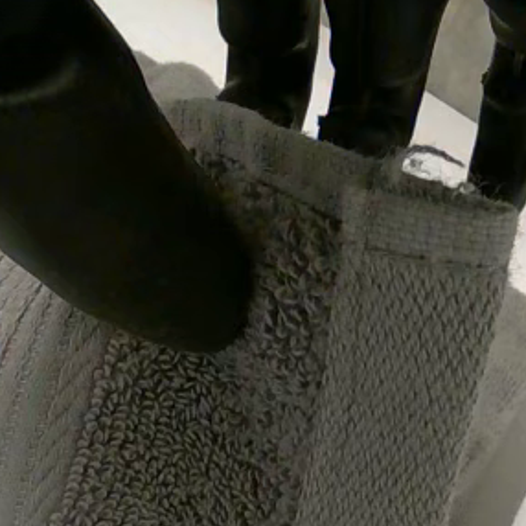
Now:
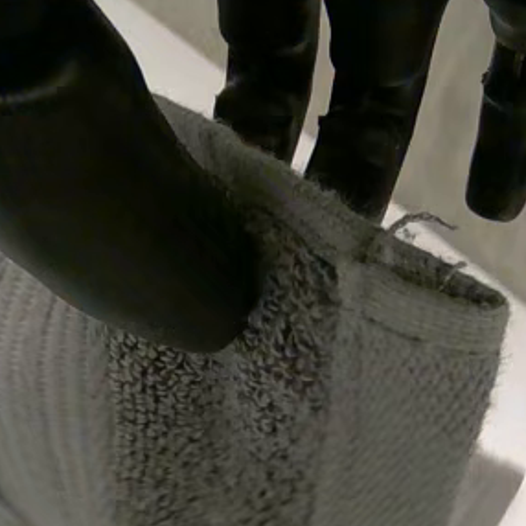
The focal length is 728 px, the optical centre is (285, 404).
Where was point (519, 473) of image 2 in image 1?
out of view
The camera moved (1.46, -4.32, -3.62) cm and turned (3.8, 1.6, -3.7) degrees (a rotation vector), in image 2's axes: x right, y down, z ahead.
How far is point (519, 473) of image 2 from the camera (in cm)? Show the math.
Match in image 1: out of view, so can't triangulate
Depth by eye ≈ 40.8 cm
